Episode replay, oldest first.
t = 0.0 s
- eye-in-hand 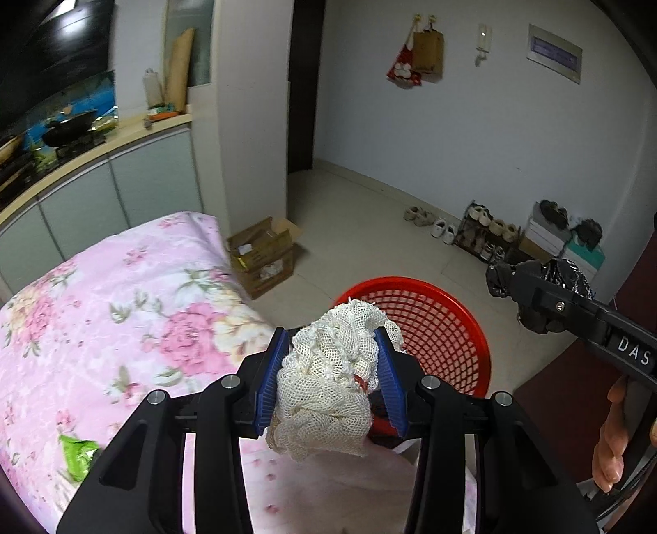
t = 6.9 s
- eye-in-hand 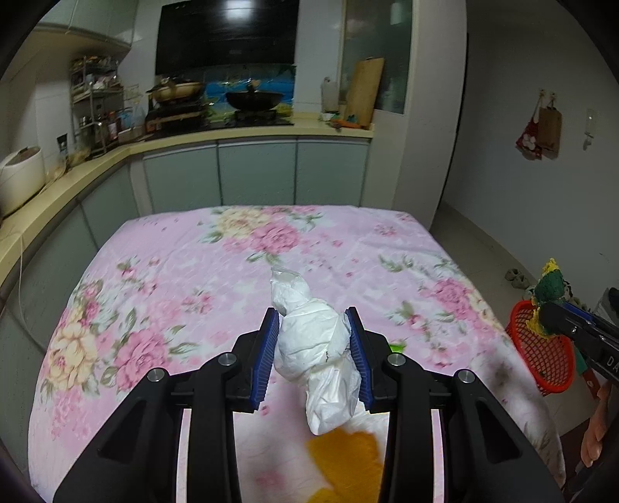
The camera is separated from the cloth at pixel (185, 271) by 30.8 centimeters.
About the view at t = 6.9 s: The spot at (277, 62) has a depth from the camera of 105.2 centimeters.
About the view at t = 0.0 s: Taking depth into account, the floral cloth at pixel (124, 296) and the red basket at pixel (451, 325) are 43.0 centimeters apart.
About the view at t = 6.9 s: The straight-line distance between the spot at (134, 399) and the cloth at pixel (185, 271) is 28.7 centimeters.
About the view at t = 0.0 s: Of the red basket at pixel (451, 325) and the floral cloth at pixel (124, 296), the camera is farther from the red basket.
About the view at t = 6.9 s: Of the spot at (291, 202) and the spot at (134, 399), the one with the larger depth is the spot at (291, 202).
